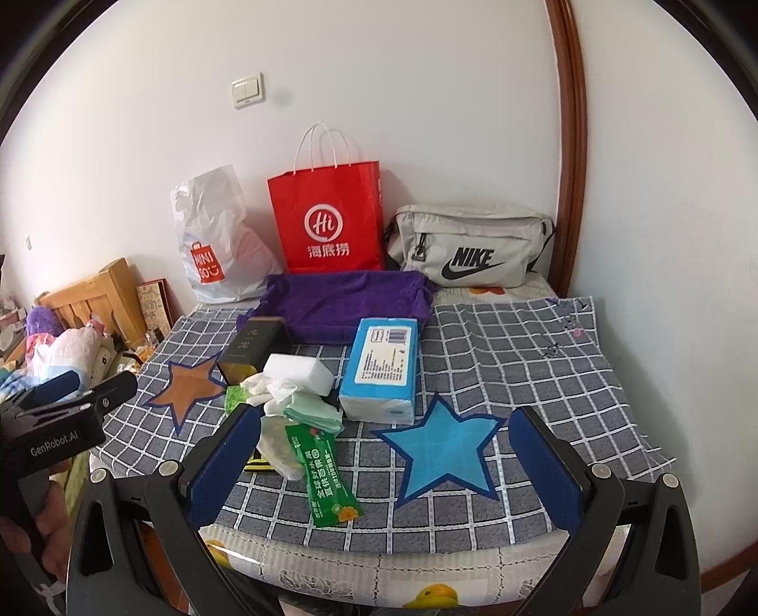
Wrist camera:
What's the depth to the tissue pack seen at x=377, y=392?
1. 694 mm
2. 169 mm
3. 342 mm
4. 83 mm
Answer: 3. 342 mm
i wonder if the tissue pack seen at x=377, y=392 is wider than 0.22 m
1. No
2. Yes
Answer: 1. No
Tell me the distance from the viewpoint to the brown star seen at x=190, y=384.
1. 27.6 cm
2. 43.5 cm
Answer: 2. 43.5 cm
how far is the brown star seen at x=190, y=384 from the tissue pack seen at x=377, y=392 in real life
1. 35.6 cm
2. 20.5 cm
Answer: 1. 35.6 cm
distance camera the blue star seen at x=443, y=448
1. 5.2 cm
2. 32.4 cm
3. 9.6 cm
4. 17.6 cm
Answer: 2. 32.4 cm
